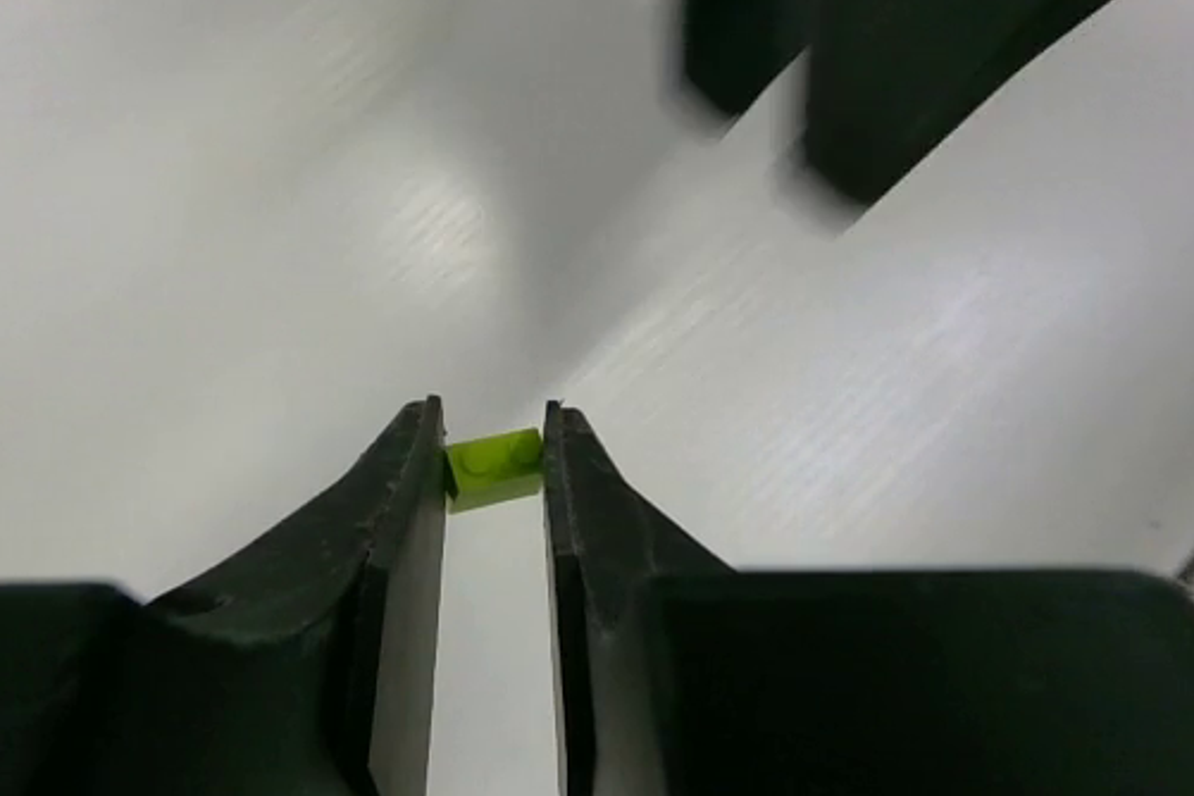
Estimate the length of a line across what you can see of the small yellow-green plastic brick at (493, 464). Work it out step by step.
Actual span ≈ 1.1 cm
Endpoints: (487, 436), (501, 502)
Apparent span = √((501 − 487)² + (502 − 436)²) = 67 px
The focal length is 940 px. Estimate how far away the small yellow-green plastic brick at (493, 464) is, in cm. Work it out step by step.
Depth = focal length × actual span ÷ apparent span = 940 × 1.1 ÷ 67 = 15.4 cm
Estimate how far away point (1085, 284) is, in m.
0.32
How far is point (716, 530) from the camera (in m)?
0.30
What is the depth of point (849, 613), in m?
0.03
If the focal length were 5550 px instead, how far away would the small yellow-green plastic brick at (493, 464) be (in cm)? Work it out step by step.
Depth = focal length × actual span ÷ apparent span = 5550 × 1.1 ÷ 67 = 91.1 cm
